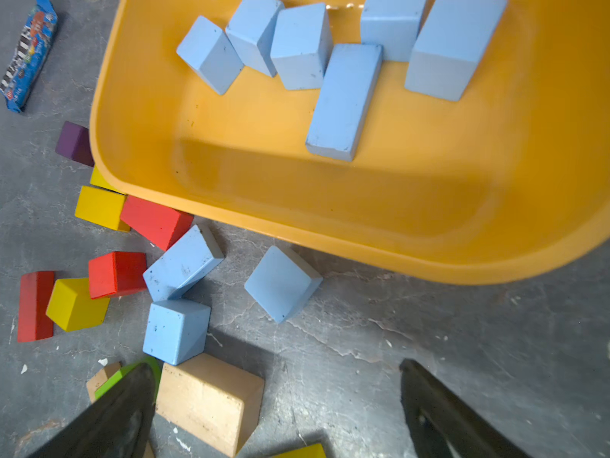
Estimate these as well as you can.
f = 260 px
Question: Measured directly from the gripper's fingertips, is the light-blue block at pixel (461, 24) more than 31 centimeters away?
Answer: no

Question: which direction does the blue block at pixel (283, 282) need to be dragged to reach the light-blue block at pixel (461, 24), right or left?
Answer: right

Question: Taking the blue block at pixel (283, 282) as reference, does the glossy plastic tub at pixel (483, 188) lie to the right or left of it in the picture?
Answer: right

